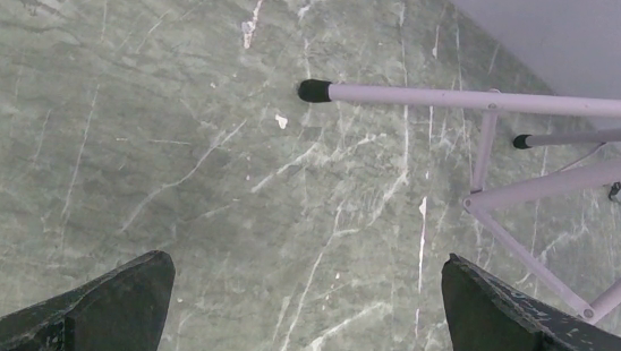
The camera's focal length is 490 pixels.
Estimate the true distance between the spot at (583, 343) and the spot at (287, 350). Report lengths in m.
Around 0.306 m.
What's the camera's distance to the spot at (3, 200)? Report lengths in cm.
Around 27.6 cm.
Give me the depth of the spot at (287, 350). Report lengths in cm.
Around 35.9 cm.
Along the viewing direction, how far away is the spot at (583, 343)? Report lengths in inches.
Around 3.1 in.
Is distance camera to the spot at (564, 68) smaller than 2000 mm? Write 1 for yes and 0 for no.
1
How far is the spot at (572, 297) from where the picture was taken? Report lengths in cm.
Around 39.4 cm.
